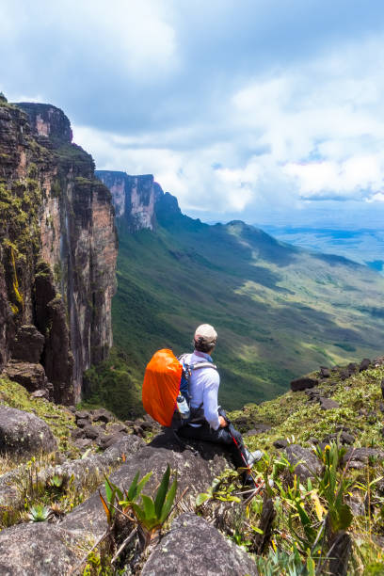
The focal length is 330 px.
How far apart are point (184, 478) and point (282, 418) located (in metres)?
15.4

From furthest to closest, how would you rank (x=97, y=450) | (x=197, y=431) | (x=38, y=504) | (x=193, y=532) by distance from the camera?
(x=97, y=450) → (x=197, y=431) → (x=38, y=504) → (x=193, y=532)

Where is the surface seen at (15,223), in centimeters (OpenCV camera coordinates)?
(-1167, -427, 2181)

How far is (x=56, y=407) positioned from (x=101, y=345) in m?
45.4

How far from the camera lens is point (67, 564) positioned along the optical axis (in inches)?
127

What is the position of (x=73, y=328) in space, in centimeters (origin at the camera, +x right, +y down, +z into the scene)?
(-1696, 588, 4734)

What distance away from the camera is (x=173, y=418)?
5.35 m

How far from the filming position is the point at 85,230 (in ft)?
180

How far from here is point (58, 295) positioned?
85.6ft

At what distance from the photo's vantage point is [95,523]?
162 inches

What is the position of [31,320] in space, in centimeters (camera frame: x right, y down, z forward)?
(-1189, 241, 2442)

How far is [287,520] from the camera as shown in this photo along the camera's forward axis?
409 centimetres

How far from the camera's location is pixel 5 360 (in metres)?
19.8

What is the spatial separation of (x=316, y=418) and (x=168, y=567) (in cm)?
1295

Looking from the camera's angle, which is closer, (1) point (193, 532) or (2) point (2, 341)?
(1) point (193, 532)

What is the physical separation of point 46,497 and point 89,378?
5342 centimetres

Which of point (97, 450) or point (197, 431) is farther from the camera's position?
point (97, 450)

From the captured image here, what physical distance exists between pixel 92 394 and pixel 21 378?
37.4m

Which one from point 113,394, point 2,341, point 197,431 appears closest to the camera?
point 197,431

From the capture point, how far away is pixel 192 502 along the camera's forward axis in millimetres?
4172

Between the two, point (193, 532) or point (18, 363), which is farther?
point (18, 363)

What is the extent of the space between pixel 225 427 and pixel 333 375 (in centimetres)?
2069

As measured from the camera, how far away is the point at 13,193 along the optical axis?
76.9ft
